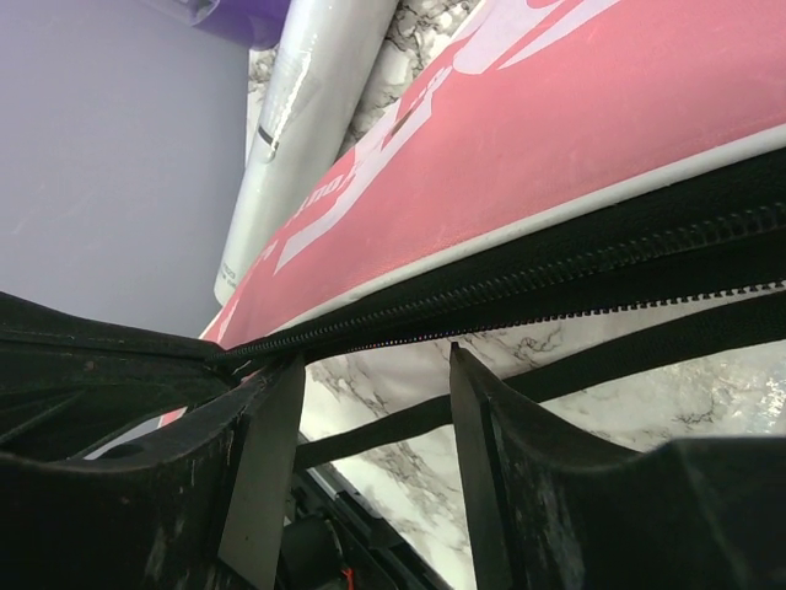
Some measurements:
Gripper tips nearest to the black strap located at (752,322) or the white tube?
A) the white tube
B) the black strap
B) the black strap
